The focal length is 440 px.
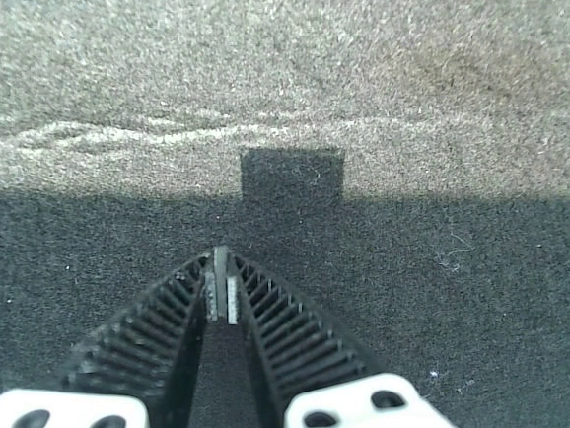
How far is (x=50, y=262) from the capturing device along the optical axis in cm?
17.2

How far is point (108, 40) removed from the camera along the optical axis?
0.473 feet

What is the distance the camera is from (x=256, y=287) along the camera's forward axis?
4.74 inches

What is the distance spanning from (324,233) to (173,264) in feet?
0.203

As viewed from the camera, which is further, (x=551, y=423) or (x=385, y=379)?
(x=551, y=423)

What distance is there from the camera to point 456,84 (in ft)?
0.522

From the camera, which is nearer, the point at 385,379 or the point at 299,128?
the point at 385,379

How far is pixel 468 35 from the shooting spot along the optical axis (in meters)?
0.153

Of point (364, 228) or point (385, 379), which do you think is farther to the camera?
point (364, 228)

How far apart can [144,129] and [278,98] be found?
0.159ft

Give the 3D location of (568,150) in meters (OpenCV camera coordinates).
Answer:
(0.107, -0.024, 0.172)

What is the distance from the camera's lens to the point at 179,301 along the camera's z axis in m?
0.113

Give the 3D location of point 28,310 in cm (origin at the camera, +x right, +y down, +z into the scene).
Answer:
(-10.4, 3.9, 17.9)

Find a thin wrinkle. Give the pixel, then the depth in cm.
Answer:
(108, 135), 15.5 cm

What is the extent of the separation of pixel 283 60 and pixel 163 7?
0.042 metres

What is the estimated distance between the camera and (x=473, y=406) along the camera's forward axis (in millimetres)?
213

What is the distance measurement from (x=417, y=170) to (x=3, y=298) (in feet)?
0.557

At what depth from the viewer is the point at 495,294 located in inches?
7.61
